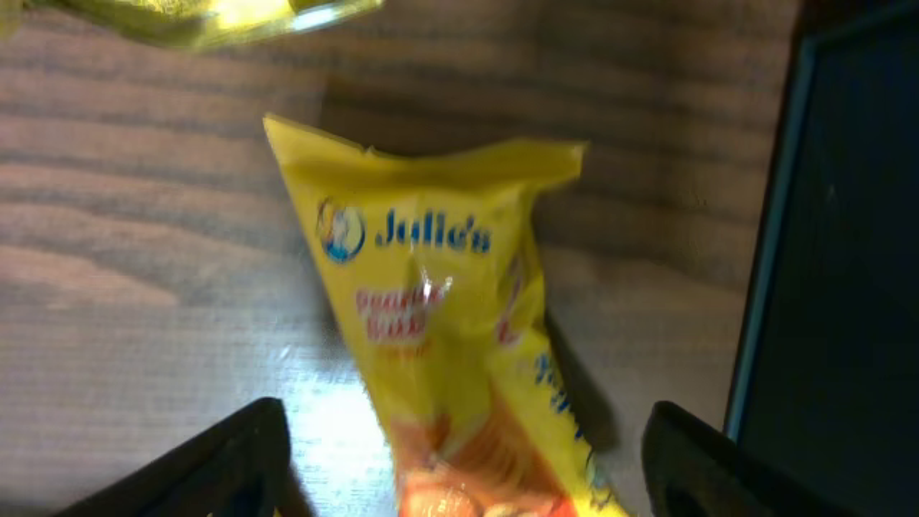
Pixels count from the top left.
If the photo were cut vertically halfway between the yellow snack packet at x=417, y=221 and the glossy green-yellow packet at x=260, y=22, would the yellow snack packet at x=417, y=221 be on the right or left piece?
right

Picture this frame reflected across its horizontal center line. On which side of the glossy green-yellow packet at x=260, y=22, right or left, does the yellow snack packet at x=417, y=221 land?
right

